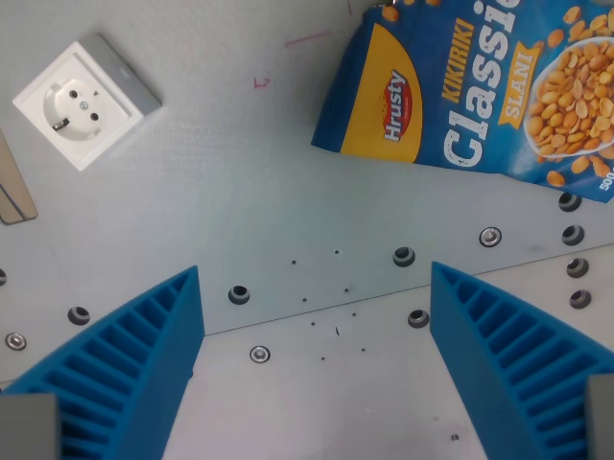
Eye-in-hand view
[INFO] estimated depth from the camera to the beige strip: 17.5 inches
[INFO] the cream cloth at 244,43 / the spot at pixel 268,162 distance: Not in view
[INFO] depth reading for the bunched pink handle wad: Not in frame
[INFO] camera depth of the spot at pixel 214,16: 15.7 inches
